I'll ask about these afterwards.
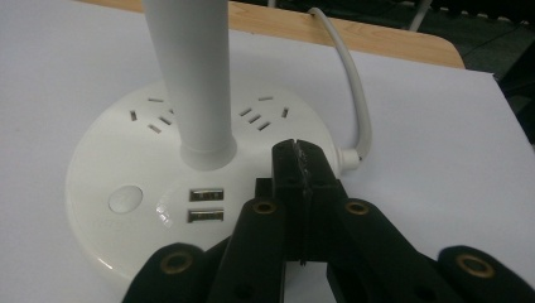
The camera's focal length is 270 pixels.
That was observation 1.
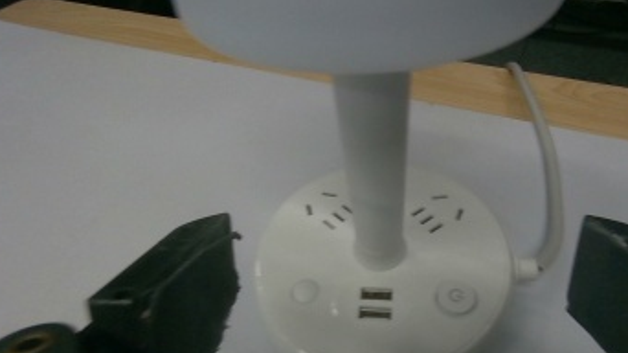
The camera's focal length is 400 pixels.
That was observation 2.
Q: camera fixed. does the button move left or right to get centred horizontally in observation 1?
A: right
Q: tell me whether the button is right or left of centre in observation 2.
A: right
